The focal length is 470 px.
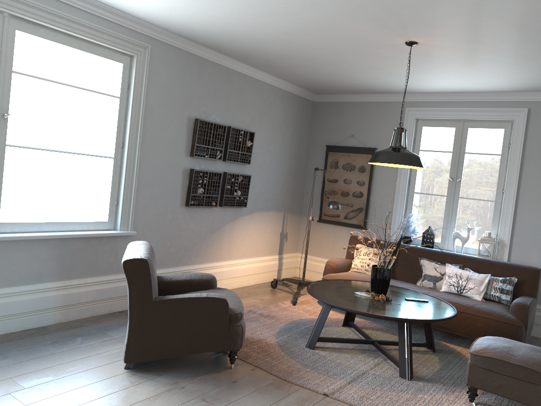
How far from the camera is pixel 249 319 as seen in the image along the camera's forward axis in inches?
184

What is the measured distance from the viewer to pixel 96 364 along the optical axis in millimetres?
3312

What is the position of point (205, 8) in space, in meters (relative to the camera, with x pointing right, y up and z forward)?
(-0.52, 1.57, 3.81)

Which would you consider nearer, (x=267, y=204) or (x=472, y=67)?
(x=472, y=67)

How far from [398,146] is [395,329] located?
2.00 metres

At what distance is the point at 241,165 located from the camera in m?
5.84

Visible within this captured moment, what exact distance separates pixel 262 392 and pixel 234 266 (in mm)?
2841

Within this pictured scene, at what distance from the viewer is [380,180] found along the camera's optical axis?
254 inches

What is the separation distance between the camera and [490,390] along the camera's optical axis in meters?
3.20

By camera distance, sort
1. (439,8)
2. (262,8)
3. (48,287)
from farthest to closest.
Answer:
(48,287)
(262,8)
(439,8)

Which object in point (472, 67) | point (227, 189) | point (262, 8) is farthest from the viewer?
point (227, 189)

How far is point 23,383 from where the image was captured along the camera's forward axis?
2.92 meters

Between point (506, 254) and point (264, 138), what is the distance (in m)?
3.24

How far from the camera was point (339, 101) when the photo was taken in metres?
6.82

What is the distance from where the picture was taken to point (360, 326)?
4896 millimetres

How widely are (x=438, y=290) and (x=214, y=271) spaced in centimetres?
253

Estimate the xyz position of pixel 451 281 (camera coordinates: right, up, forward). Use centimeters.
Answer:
(191, -83, 497)

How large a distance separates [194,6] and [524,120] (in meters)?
3.94

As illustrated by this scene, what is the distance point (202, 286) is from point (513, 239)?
374 centimetres

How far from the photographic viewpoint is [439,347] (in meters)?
4.51

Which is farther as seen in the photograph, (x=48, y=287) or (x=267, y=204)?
(x=267, y=204)

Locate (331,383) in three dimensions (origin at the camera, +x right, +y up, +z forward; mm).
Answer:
(439, -1302, 3410)

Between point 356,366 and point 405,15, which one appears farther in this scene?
point 356,366
